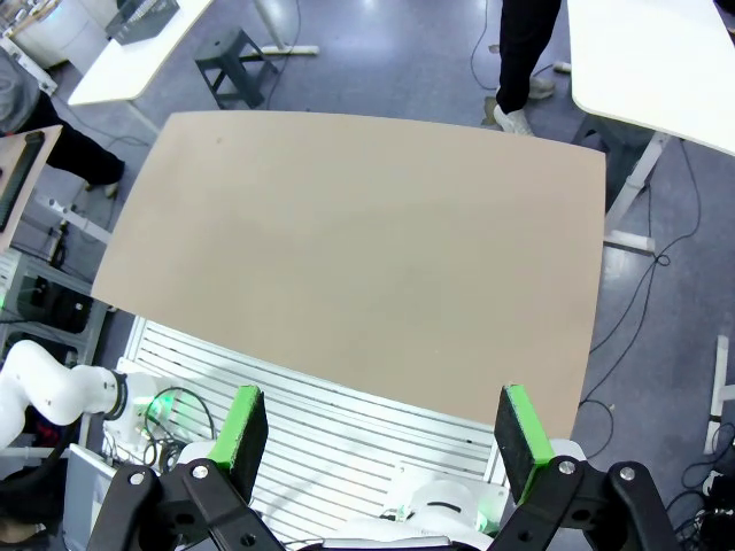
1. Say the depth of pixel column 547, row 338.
The depth is 698 millimetres.
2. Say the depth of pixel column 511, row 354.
The depth is 705 millimetres.
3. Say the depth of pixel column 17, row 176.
The depth is 1291 millimetres.
